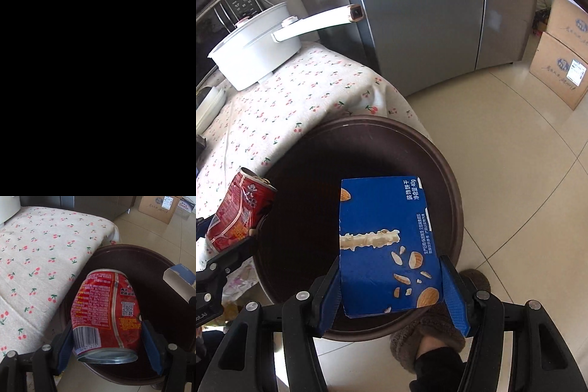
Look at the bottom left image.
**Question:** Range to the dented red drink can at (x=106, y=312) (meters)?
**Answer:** 0.095 m

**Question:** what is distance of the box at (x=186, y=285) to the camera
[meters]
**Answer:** 0.140 m

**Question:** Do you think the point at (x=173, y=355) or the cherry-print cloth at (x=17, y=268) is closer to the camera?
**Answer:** the point at (x=173, y=355)

